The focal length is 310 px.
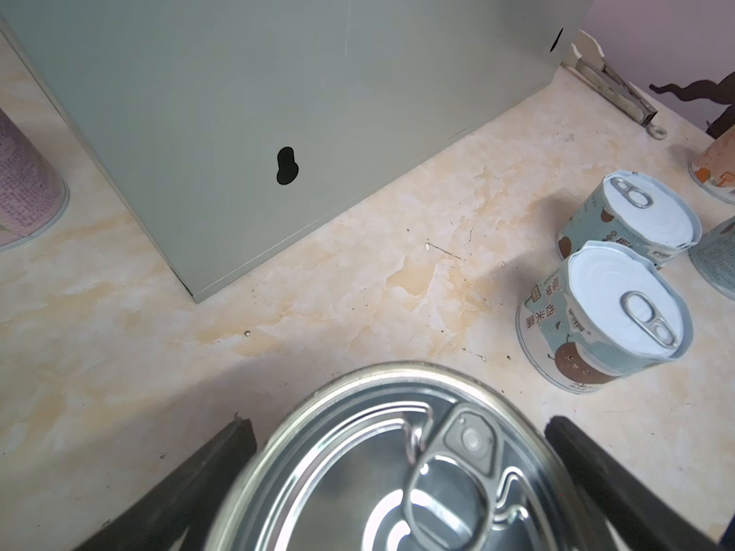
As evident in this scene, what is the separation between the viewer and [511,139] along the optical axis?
34.0cm

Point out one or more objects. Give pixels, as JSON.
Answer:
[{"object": "blue-label can", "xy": [380, 476]}]

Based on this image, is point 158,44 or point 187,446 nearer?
point 158,44

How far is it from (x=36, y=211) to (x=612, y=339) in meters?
0.349

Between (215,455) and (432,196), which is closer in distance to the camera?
(215,455)

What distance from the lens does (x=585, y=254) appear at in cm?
18.2

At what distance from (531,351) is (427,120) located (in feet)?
0.627

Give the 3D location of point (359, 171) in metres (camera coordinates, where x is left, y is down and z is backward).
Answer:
(0.005, -0.075, -0.236)

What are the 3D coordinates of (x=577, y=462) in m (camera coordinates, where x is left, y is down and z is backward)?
(-0.054, 0.045, -0.076)

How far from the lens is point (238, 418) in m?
0.177

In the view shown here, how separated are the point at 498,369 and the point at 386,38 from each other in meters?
0.203

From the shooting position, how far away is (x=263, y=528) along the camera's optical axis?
6.6cm

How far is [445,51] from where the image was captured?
0.213 meters

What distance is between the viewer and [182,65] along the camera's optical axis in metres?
0.116

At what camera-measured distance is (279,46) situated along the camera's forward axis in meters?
0.134

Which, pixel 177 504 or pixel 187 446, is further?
pixel 187 446

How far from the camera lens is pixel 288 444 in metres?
0.073

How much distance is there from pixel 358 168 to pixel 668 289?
216 mm
